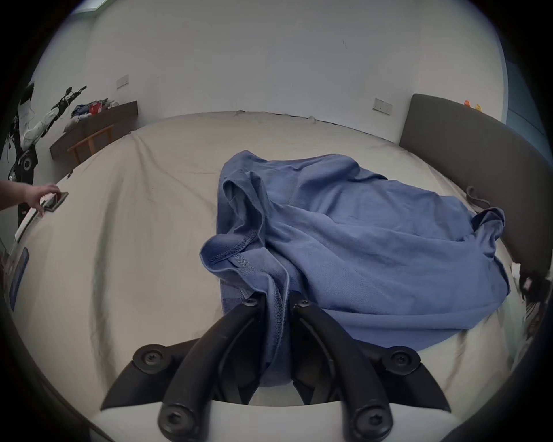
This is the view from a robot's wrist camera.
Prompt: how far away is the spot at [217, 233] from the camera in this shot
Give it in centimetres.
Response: The depth is 15.8 centimetres.

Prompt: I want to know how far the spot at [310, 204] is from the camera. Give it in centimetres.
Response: Roughly 20.1 centimetres.

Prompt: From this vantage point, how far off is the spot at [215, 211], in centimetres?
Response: The spot at [215, 211] sits about 18.2 centimetres away.

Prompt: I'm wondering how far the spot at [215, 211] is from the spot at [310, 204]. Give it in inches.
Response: My estimate is 4.6 inches.

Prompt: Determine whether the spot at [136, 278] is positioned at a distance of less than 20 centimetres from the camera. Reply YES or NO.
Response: YES

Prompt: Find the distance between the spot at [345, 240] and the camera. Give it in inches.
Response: The spot at [345, 240] sits about 5.9 inches away.

